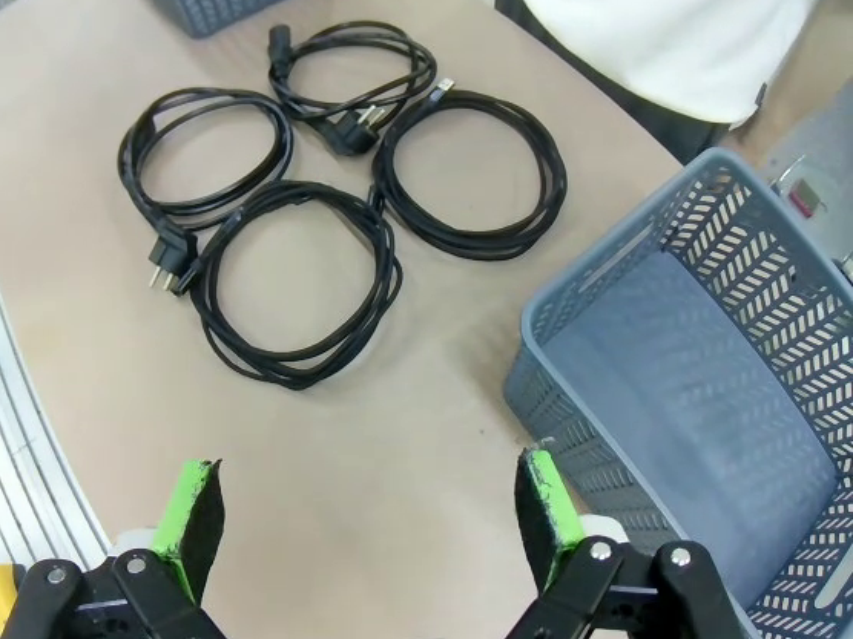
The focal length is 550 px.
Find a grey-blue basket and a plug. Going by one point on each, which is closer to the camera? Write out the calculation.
Grey-blue basket: pixel (685, 367), depth: about 38.9 cm
Plug: pixel (353, 134), depth: about 45.4 cm
Depths: 38.9 < 45.4
Answer: grey-blue basket
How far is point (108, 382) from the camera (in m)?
0.41
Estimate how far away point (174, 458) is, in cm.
38.9
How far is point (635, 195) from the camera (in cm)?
45.2
